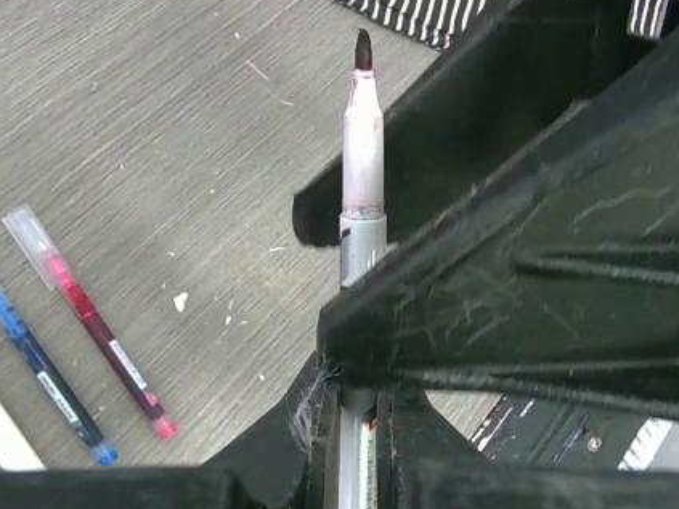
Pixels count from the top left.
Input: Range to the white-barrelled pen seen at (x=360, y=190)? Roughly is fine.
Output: around 11 centimetres
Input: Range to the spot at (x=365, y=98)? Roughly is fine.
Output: around 10 centimetres
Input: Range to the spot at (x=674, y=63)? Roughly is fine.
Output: around 8 centimetres
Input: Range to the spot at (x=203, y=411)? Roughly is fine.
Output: around 35 centimetres
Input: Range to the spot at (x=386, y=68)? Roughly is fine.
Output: around 44 centimetres
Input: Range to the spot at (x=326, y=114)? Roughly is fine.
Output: around 41 centimetres
